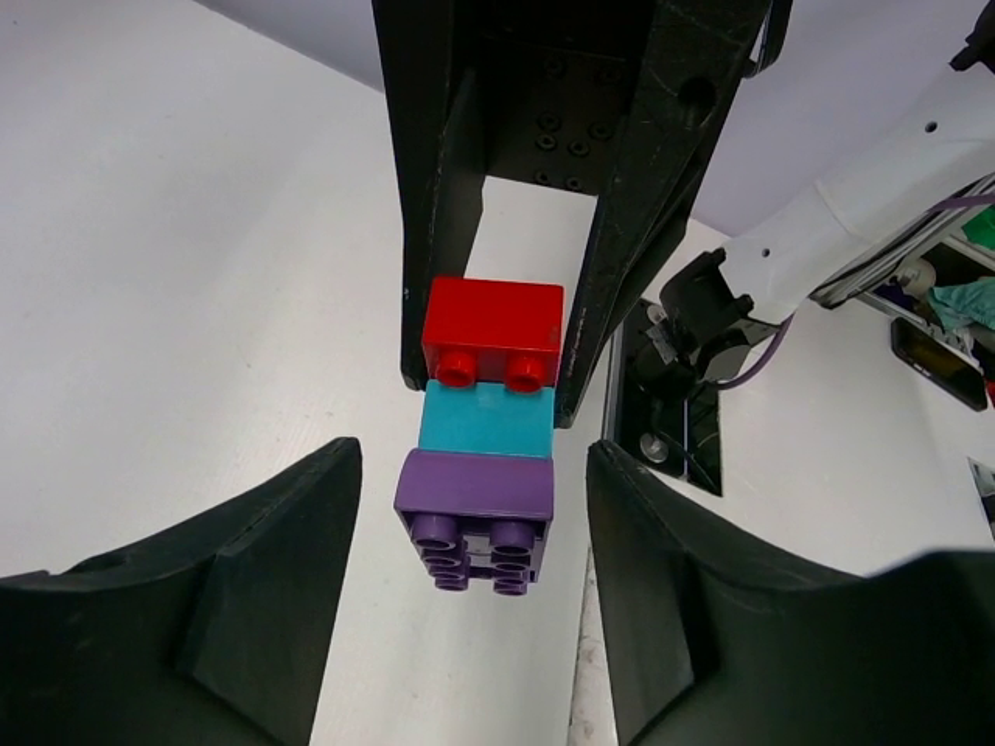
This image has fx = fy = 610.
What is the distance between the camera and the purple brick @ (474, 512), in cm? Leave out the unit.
11.9

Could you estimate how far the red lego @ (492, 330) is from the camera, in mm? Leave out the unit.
137

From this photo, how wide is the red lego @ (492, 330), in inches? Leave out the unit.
1.2

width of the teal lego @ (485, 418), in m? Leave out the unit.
0.017

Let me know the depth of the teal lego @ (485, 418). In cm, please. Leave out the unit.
13.9

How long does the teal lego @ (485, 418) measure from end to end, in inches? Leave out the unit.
1.2

